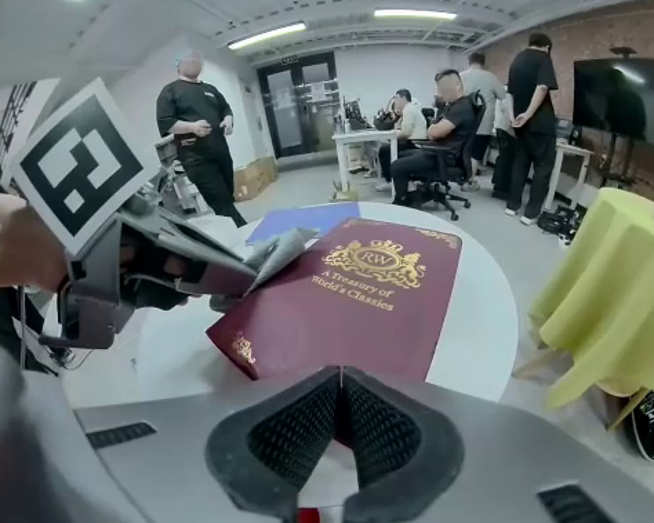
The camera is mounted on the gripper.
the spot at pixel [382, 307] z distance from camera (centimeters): 15.1
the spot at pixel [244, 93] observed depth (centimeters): 365.1
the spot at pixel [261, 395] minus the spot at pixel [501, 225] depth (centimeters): -138.6
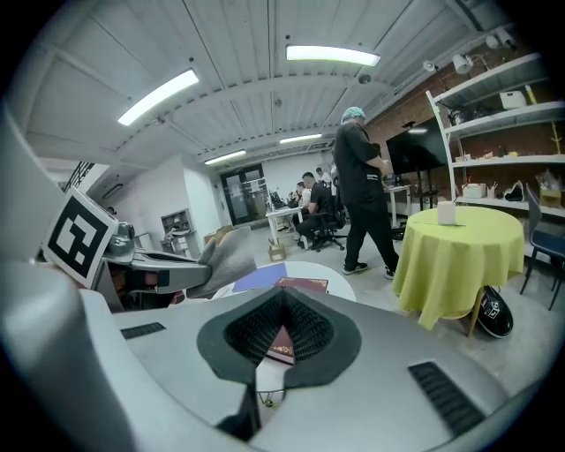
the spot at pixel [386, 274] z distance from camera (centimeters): 110.7
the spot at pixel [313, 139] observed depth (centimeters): 417.6
